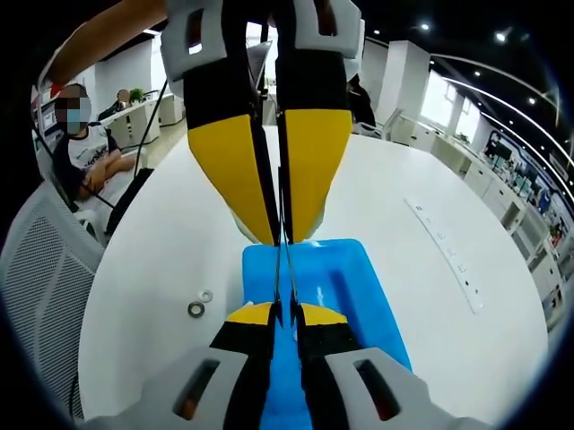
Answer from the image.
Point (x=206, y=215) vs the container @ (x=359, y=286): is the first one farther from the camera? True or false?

true

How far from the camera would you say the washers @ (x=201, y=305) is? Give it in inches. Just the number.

6.7

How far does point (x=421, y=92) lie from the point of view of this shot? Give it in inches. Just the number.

107.3

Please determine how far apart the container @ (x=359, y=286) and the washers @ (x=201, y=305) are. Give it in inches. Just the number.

6.6

